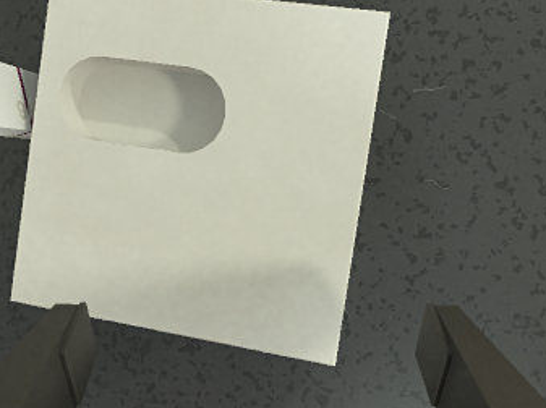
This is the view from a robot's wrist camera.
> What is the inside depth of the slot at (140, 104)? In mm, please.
12 millimetres
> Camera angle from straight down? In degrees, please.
8°
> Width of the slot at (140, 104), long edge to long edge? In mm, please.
25 millimetres
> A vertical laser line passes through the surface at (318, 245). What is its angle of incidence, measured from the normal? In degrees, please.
0°
